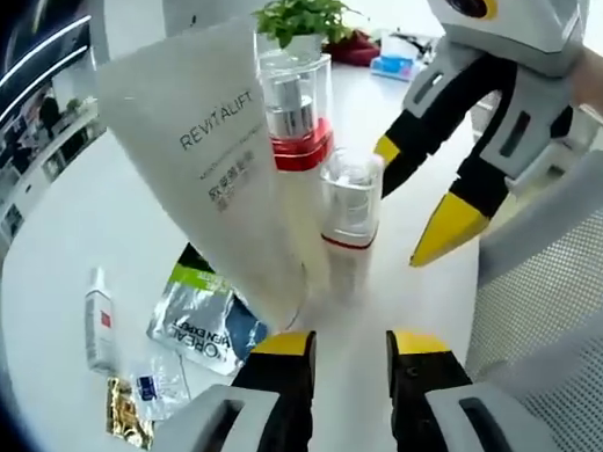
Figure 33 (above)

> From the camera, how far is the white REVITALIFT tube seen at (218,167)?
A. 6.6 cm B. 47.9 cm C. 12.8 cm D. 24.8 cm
A
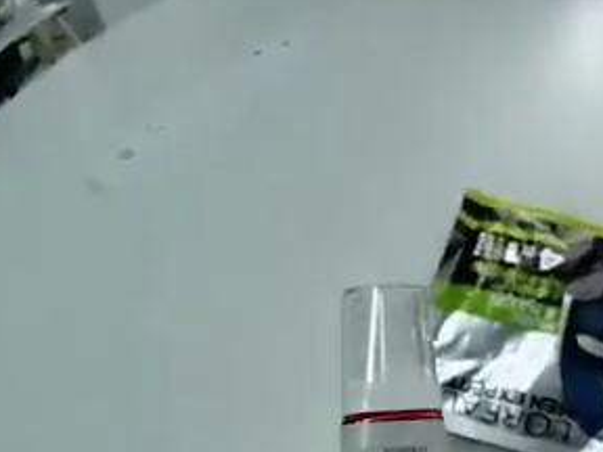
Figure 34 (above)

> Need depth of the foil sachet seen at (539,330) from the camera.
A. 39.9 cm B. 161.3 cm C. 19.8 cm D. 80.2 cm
C
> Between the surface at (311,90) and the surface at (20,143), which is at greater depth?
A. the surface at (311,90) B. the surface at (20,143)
B
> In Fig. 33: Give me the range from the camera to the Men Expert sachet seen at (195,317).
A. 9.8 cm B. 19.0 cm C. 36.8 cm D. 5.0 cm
B
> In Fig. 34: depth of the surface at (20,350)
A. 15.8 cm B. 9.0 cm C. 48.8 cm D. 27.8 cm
D
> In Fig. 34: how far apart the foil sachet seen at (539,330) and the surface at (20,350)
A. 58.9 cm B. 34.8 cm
B
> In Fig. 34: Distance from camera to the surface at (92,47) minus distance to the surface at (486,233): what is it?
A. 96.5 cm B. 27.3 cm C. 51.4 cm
C
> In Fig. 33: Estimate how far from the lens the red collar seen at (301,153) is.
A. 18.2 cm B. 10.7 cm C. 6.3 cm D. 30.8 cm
B
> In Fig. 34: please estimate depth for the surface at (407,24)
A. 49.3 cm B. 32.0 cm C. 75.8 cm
A
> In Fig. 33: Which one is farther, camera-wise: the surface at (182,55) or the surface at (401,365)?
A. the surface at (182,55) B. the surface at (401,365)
B
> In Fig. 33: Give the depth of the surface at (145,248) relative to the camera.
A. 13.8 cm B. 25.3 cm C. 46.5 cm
B
